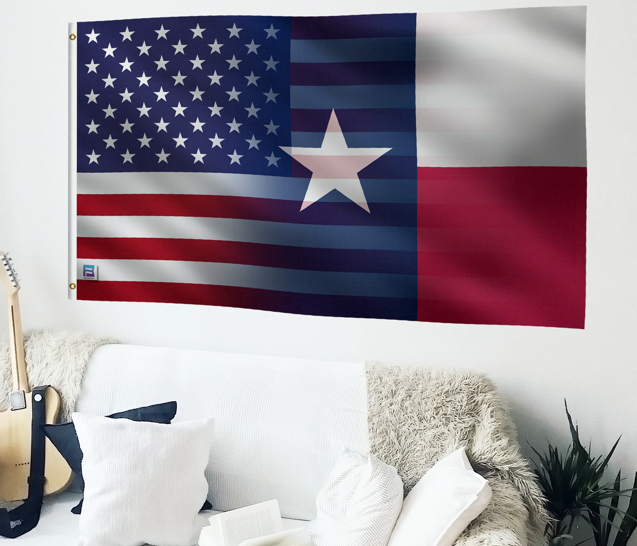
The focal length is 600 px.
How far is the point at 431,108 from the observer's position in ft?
6.74

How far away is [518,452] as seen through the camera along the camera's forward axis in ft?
5.79

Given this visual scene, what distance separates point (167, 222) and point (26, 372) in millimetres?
747

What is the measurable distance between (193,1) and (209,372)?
135 centimetres

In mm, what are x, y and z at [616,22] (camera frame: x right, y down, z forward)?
(940, -791, 1898)

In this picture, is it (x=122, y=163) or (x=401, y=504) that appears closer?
(x=401, y=504)

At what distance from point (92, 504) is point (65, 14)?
180 cm

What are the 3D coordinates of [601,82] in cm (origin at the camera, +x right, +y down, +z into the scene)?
(91, -61, 192)

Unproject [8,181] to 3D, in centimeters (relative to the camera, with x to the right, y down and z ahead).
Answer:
(-126, -37, 248)

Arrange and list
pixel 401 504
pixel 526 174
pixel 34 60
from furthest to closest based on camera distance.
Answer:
pixel 34 60 > pixel 526 174 > pixel 401 504

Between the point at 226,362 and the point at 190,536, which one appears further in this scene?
the point at 226,362

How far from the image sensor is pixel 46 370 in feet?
7.23

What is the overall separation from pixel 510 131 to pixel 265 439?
4.25 feet

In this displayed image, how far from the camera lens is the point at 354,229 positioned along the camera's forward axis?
2.14 m

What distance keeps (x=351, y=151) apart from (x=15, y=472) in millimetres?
1586

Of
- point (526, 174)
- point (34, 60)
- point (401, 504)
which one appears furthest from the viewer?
point (34, 60)

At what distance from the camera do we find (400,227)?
2.11 meters

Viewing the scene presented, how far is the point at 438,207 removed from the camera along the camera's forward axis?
2.07 meters

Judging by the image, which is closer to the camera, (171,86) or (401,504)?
(401,504)

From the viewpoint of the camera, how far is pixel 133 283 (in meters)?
2.38

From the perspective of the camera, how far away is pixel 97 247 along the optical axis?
2.40 m

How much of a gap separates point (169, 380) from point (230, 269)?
1.52 feet

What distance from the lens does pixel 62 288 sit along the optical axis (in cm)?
245
